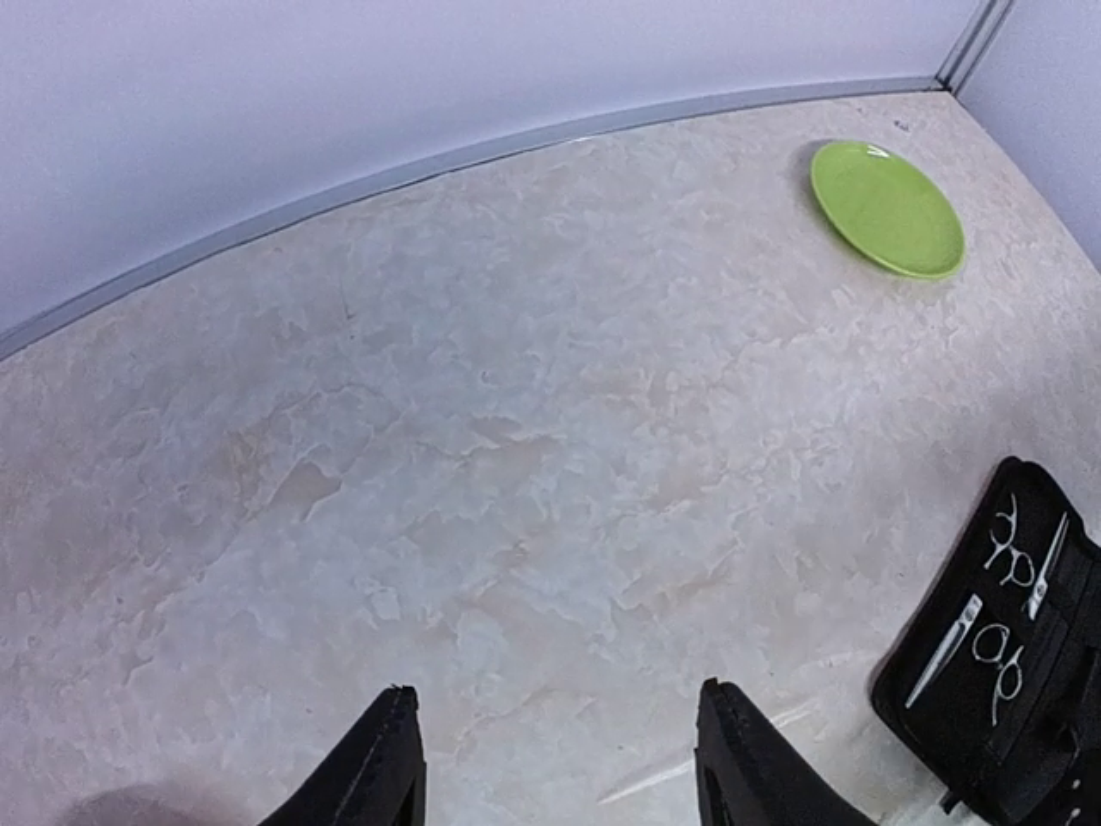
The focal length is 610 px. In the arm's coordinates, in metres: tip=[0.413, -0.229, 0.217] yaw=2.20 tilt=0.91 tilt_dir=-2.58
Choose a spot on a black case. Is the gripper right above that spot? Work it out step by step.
Black case: pixel (1003, 723)
Where the gripper would land: (525, 700)
Offset right in the image ≈ 0.293 m
Offset up in the image ≈ -0.055 m
Image right, in the arm's axes = (cos(yaw), sin(yaw)) = (cos(2.20), sin(2.20)) = (-0.589, 0.808)
Image up, in the arm's axes = (-sin(yaw), cos(yaw)) = (-0.808, -0.589)
Move = offset right × image right + offset up × image up = 0.293 × (-0.589, 0.808) + (-0.055) × (-0.808, -0.589) = (-0.128, 0.269) m
New position = tip + move = (0.413, -0.229) + (-0.128, 0.269) = (0.285, 0.040) m
Distance to move = √((-0.128)² + 0.269²) = 0.298 m
Lined up (within 0.02 m)? 0.298 ≥ 0.02, so no
